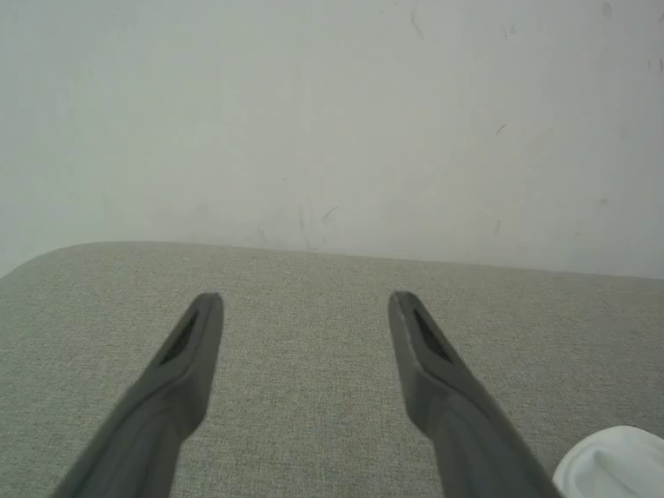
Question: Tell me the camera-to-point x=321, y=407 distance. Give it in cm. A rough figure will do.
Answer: 25 cm or so.

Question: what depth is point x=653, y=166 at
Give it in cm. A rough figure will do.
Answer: Close to 51 cm.

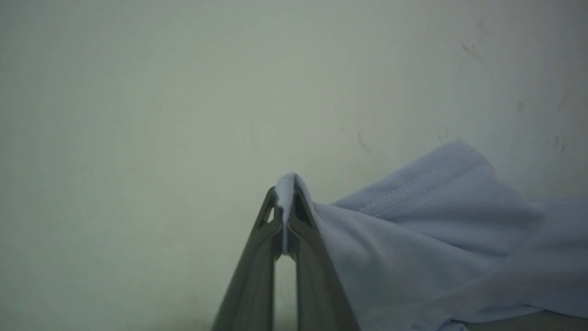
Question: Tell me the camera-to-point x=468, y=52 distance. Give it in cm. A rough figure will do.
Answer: 23 cm or so.

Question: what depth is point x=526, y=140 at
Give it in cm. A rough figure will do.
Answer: Close to 27 cm.

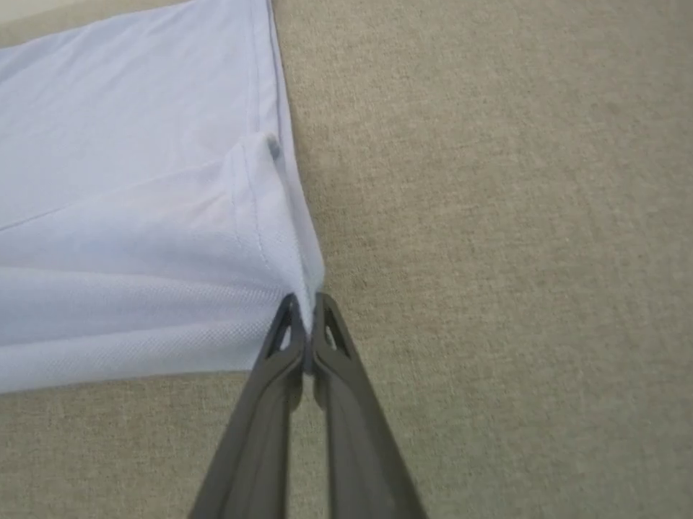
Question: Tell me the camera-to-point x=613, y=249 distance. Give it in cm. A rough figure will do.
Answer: 18 cm or so.

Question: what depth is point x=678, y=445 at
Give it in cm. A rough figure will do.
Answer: Close to 15 cm.

